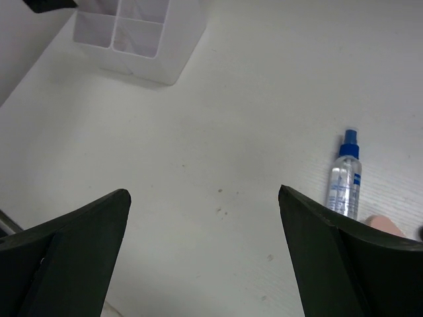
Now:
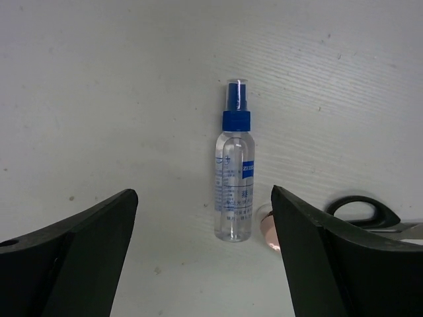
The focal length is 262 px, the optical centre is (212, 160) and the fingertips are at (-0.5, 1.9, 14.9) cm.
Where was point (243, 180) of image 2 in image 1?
[353, 185]
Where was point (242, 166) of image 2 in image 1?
[352, 176]
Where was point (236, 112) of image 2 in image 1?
[349, 145]
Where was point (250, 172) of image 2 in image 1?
[358, 182]
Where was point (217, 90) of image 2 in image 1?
[335, 138]
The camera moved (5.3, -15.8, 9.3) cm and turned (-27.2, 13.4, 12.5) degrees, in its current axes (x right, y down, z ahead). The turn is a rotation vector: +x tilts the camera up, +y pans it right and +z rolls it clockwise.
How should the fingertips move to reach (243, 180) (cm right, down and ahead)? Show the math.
In image 1: (353, 185)
Lens distortion: small
Corrected for the turn = (353, 185) rotated by (27.2, -13.4, -12.5) degrees = (279, 34)
Shift in y = 34 − 180 = -146 px
Pixels from centre = 34 − 160 = -126 px
Depth = (focal length × move down − pixels from centre × move ahead) ÷ shift = (262 × (-15.8) − (-126) × 9.3) ÷ (-146) = (-4139.6 − (-1171.8)) ÷ (-146) = -2967.8 ÷ (-146) = 20.3 cm
Right of the camera = (x − centre x) × depth ÷ focal length = (243 − 212) × 20.3 ÷ 262 = 2.4 cm
Down from the camera = (y − centre y) × depth ÷ focal length = (180 − 160) × 20.3 ÷ 262 = 1.5 cm
From the fingertips = (right, down, depth) − fingertips = (2.4, 1.5, 20.3) − (-0.5, 1.9, 14.9) = (2.9, -0.4, 5.4) cm
Between the fingers? no
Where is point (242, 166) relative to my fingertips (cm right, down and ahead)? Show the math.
In image 1: (352, 176)
Lens distortion: small
Corrected for the turn = (352, 176) rotated by (27.2, -13.4, -12.5) degrees = (277, 24)
Shift in y = 24 − 166 = -142 px
Pixels from centre = 24 − 160 = -136 px
Depth = (focal length × move down − pixels from centre × move ahead) ÷ shift = (262 × (-15.8) − (-136) × 9.3) ÷ (-142) = (-4139.6 − (-1264.8)) ÷ (-142) = -2874.8 ÷ (-142) = 20.2 cm
Right of the camera = (x − centre x) × depth ÷ focal length = (242 − 212) × 20.2 ÷ 262 = 2.3 cm
Down from the camera = (y − centre y) × depth ÷ focal length = (166 − 160) × 20.2 ÷ 262 = 0.5 cm
From the fingertips = (right, down, depth) − fingertips = (2.3, 0.5, 20.2) − (-0.5, 1.9, 14.9) = (2.8, -1.4, 5.3) cm
Between the fingers? no
